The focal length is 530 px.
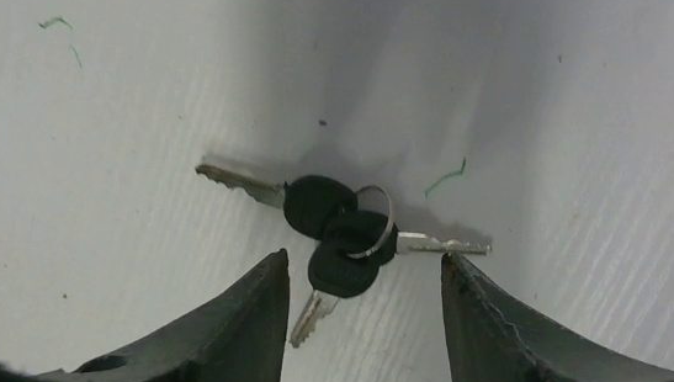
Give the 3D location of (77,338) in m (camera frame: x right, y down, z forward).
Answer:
(-0.101, 0.058, 0.212)

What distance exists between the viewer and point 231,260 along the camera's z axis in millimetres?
191

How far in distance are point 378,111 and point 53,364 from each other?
16.5 cm

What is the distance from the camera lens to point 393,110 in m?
0.17

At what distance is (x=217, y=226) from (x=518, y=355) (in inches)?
5.20

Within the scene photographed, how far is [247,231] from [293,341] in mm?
45

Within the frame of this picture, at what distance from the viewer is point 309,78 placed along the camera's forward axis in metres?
0.17

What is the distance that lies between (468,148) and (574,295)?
63 mm

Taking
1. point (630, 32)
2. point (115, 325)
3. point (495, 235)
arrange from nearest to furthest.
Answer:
point (630, 32) → point (495, 235) → point (115, 325)

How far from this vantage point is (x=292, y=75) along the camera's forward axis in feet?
0.56

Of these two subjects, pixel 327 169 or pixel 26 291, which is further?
pixel 26 291

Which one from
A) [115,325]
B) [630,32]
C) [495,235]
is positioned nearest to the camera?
[630,32]

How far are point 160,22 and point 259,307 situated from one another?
10.8 cm

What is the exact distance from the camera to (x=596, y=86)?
0.15m

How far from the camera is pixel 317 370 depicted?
199 mm

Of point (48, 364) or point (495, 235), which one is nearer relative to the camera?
point (495, 235)

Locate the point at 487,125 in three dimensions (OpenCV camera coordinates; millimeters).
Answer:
(47, -21, 164)

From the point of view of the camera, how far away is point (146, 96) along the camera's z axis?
18.0 cm

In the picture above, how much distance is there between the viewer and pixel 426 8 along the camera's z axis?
0.16 meters

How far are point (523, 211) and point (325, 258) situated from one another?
6.6cm

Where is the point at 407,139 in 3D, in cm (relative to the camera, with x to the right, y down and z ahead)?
(2.3, -1.6, 16.9)

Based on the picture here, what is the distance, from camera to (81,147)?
0.619ft

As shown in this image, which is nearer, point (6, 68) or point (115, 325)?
point (6, 68)
